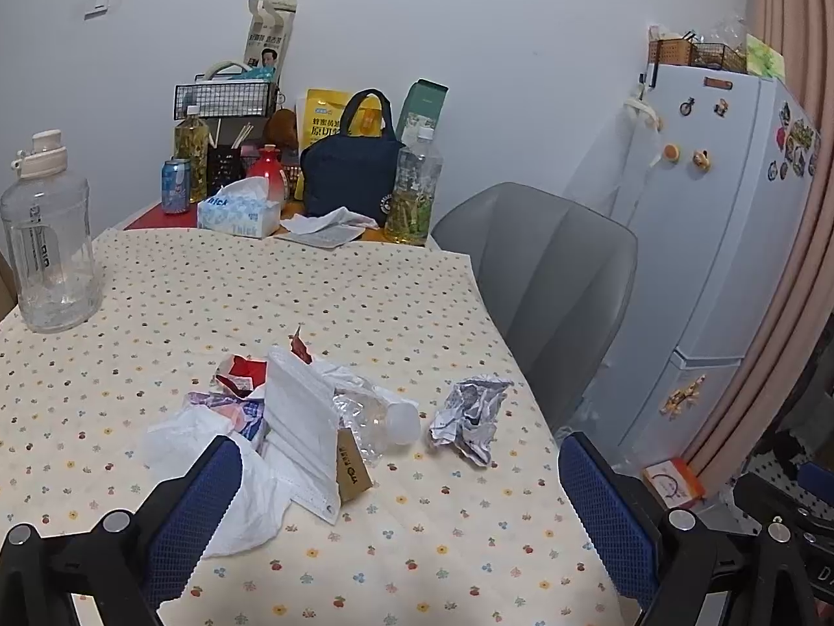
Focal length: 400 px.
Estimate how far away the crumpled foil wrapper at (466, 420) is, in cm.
33.8
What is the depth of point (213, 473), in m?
0.090
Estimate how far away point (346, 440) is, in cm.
26.4
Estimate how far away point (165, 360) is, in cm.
35.7
